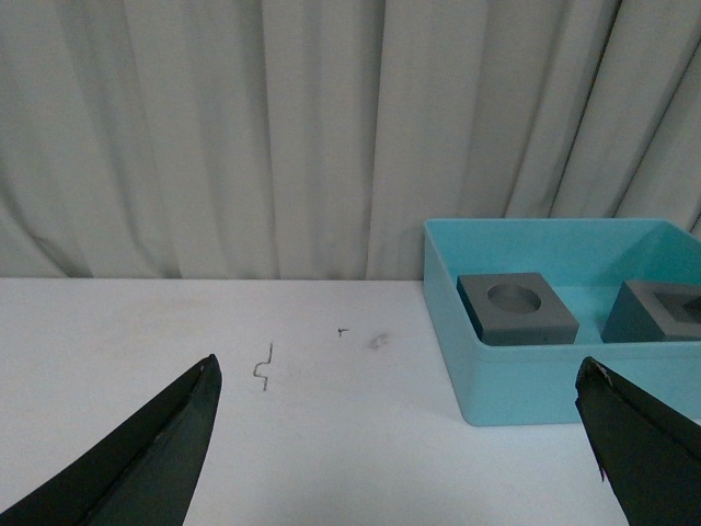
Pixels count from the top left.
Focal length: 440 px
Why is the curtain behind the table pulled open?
It isn't; it hangs closed.

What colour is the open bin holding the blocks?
The bin is light blue.

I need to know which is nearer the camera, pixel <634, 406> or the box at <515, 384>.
pixel <634, 406>

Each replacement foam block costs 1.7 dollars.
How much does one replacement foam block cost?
1.7 dollars

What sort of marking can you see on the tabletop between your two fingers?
A thin, dark, jagged line

